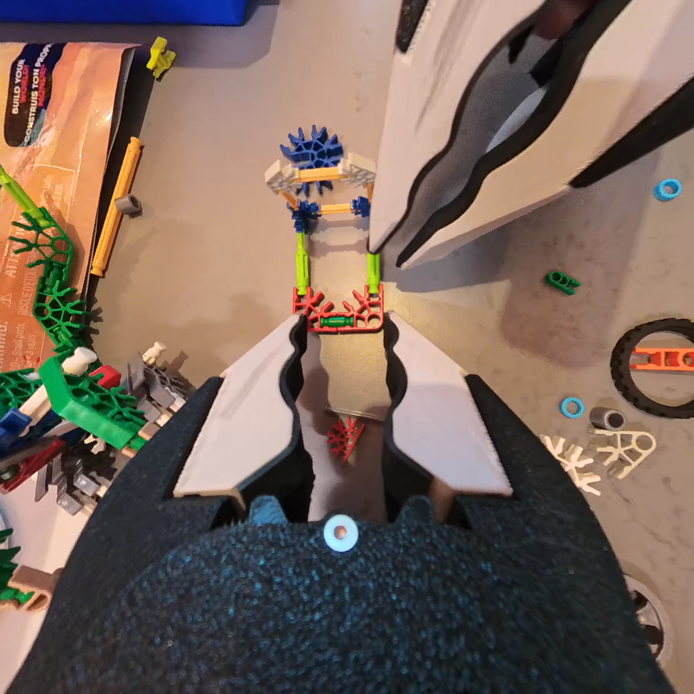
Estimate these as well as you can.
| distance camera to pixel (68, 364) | 0.09 metres |
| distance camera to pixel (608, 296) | 0.14 metres |
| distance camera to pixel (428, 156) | 0.09 metres |
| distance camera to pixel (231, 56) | 0.18 metres |
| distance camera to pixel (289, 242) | 0.16 metres |
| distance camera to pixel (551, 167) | 0.09 metres |
